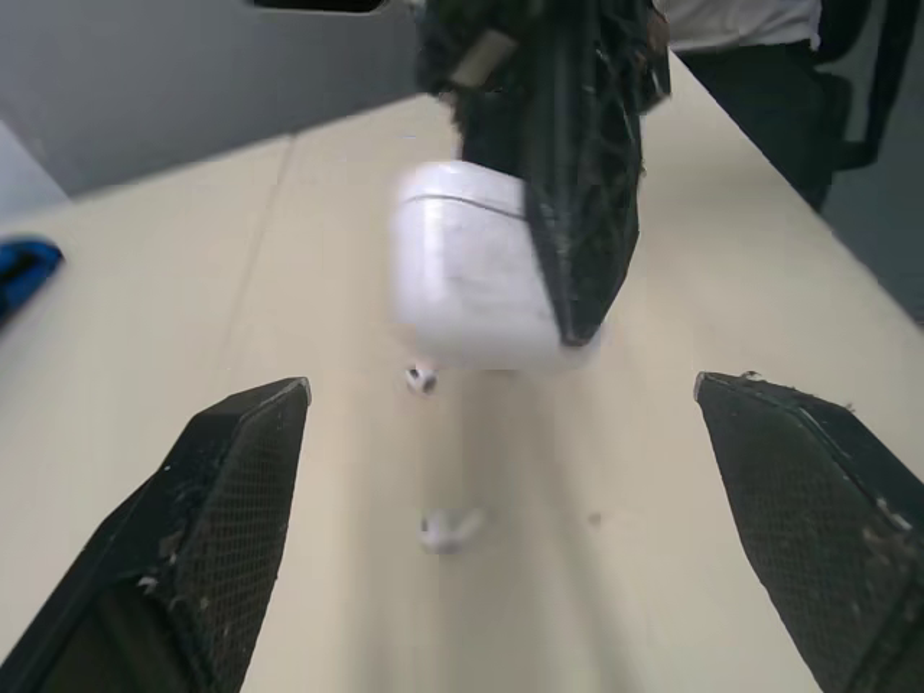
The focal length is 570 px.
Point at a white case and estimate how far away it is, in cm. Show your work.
Position in the image: (471, 283)
Endpoints: (421, 165), (508, 368)
Size in pixels = √((508 − 421)² + (368 − 165)²) = 221 px
Physical size ≈ 4.4 cm
Depth = focal length × physical size ÷ size in pixels = 570 × 4.4 ÷ 221 = 11.3 cm
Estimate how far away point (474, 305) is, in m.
0.106
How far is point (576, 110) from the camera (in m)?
0.108
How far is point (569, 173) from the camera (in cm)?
10.4
